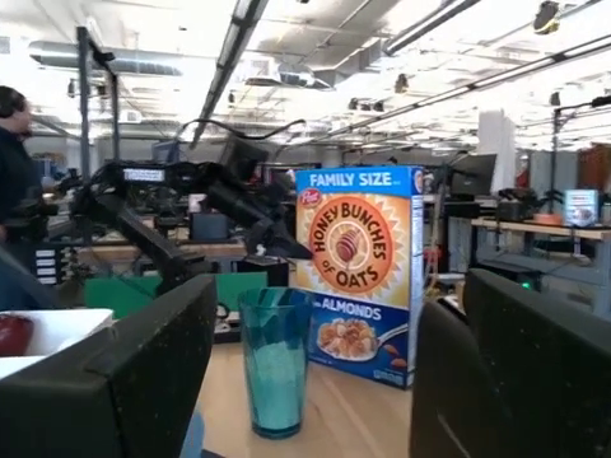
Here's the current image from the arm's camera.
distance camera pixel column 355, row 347 approx. 61.5 centimetres
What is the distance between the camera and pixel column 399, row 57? approx. 529.6 centimetres
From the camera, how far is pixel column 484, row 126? approx. 482.0 centimetres
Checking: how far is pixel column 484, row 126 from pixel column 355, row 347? approx. 485.1 centimetres
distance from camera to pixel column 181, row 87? approx. 534.1 centimetres
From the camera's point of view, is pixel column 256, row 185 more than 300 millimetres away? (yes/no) yes
